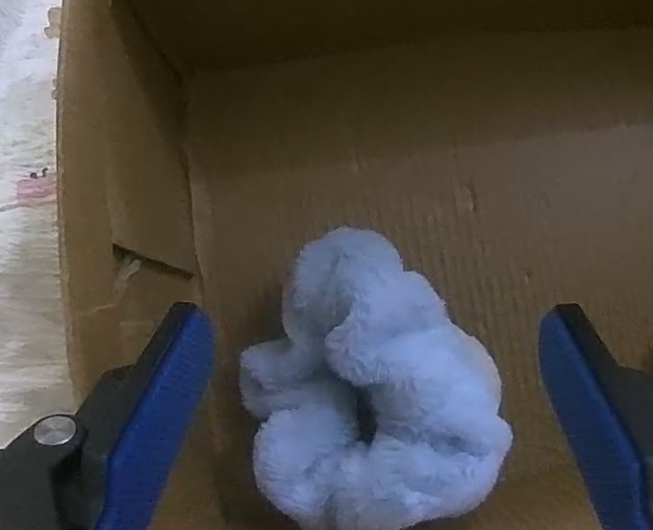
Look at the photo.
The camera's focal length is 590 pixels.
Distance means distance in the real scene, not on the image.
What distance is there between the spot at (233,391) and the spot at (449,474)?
8.7cm or so.
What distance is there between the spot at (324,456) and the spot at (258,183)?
10.4cm or so.
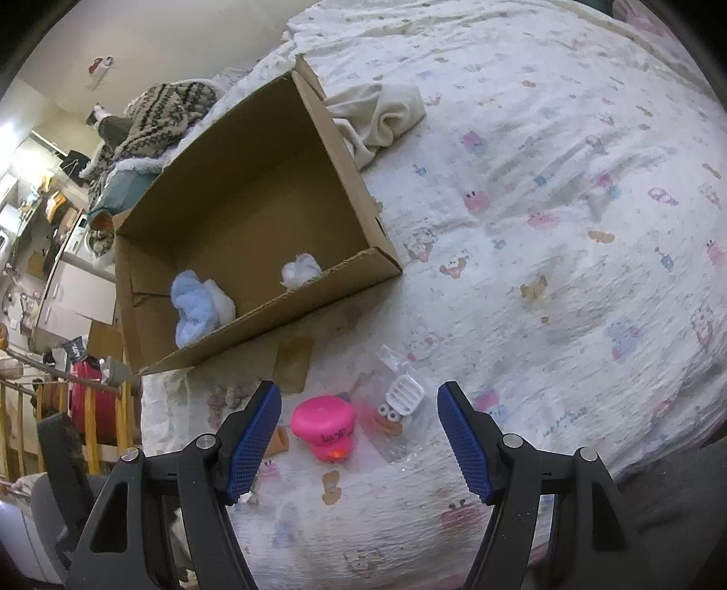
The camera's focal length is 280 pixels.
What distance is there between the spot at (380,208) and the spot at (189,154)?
19.9cm or so.
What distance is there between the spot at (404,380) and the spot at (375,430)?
4.2cm or so.
